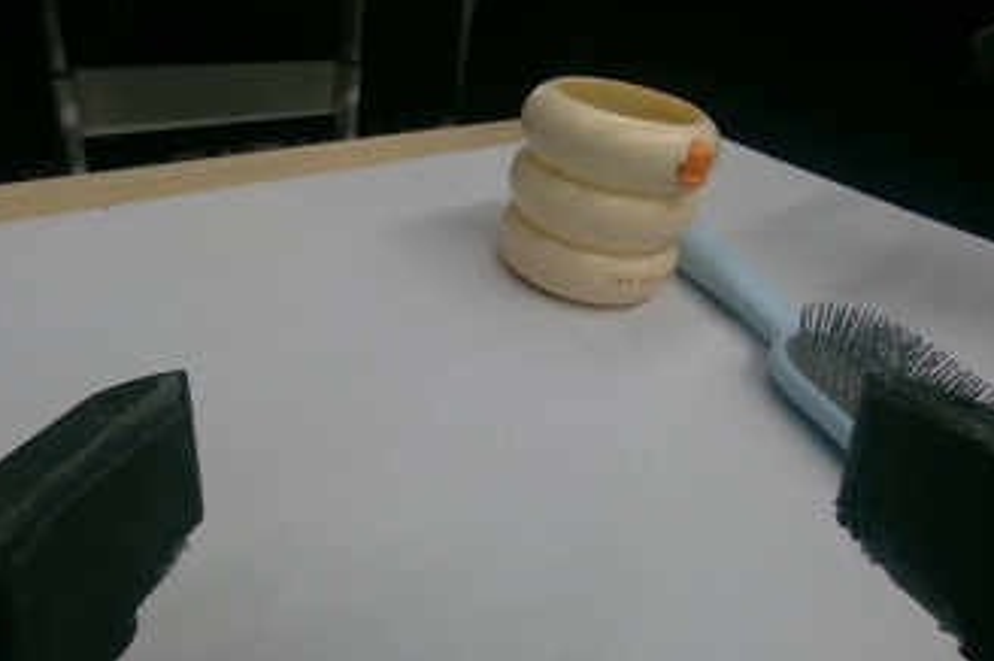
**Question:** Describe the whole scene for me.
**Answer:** A cream-coloured container shaped like three stacked rings stands on a white tabletop, with a light blue hairbrush lying beside it. Two dark gripper fingers reach in from the lower left and right. The background is mostly dark, with part of a metal frame visible at the upper left.

**Question:** Does the holder @ <607, 195> measure less than 20 centimeters from side to side? Return a boolean.
**Answer:** True

**Question:** Guess how far the holder @ <607, 195> is from the lens. Tell me briefly.
**Answer:** I'd estimate 32 centimeters.

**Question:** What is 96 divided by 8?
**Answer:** It's 12.

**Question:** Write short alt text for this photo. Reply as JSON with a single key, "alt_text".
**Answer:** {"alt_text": "A cream ringed cup and a light blue hairbrush on a white tabletop, seen between two dark gripper fingers."}

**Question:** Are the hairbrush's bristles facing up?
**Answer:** Yes, they point upward.

